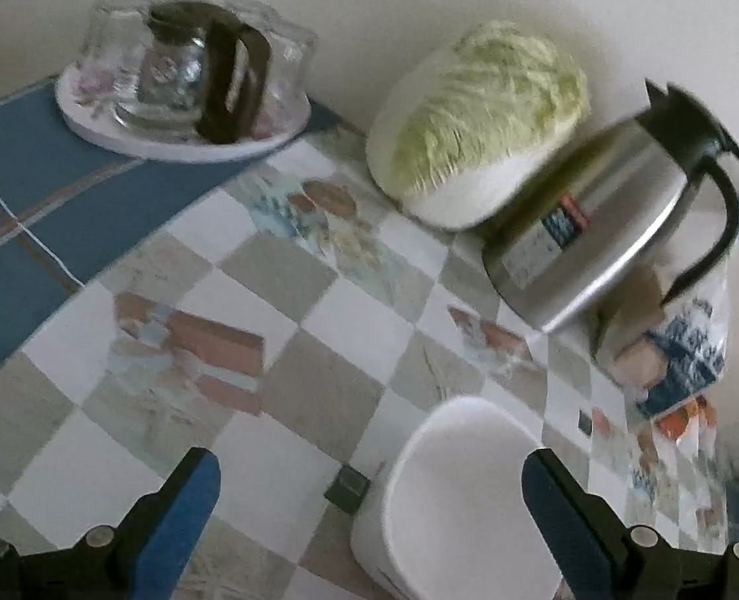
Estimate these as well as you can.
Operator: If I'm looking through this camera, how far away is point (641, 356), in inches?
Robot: 14.3 in
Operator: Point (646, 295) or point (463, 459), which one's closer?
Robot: point (463, 459)
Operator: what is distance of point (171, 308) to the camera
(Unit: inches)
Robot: 8.5 in
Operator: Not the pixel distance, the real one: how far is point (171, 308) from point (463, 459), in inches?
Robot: 7.5 in
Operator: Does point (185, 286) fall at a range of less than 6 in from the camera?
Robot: no
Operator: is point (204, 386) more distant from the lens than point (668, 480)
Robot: no
